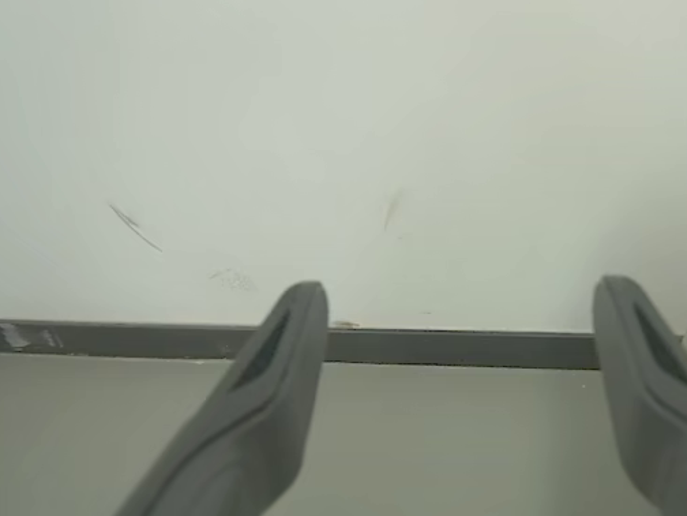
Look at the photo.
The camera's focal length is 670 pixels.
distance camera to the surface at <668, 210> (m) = 0.504
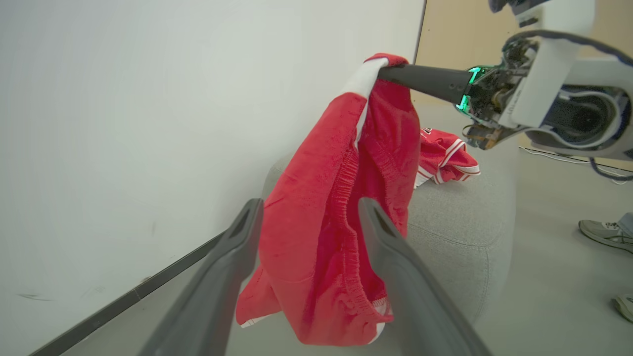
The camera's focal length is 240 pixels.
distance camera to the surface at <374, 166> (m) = 0.208
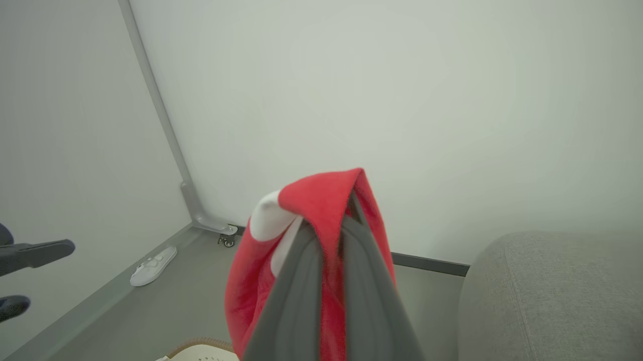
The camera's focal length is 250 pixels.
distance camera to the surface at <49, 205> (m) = 0.552
